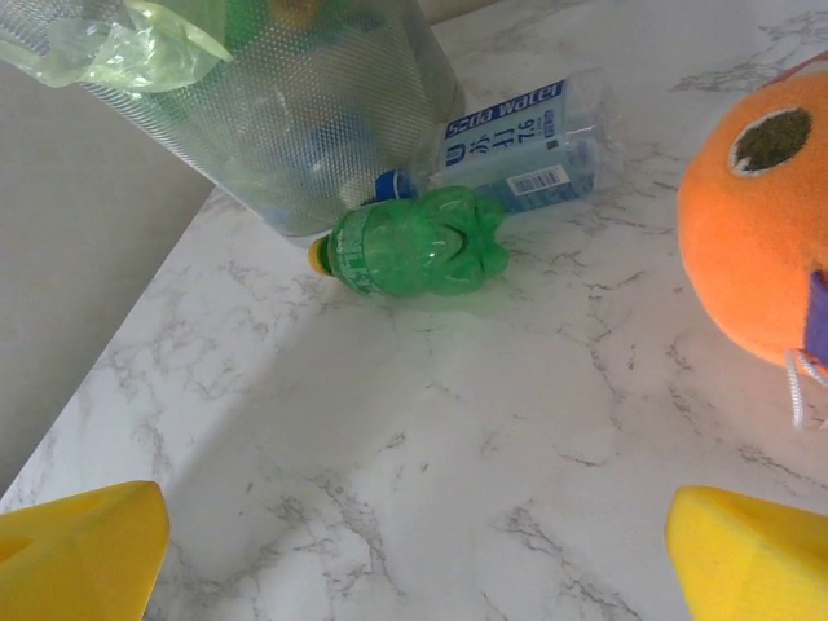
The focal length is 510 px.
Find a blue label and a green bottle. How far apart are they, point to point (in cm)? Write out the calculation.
Blue label: at (522, 145), depth ≈ 27.6 cm
Green bottle: at (417, 243), depth ≈ 28.0 cm
Difference in the image plane ≈ 7.8 cm
Depth difference = 28.0 - 27.6 = 0.4 cm
Straight-line distance = √(difference in the image plane² + depth difference²) = √(7.8² + 0.4²) = 7.8 cm
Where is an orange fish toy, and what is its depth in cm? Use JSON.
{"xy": [762, 220], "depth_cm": 14.7}
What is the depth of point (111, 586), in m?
0.079
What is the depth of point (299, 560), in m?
0.281
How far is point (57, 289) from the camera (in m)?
0.604
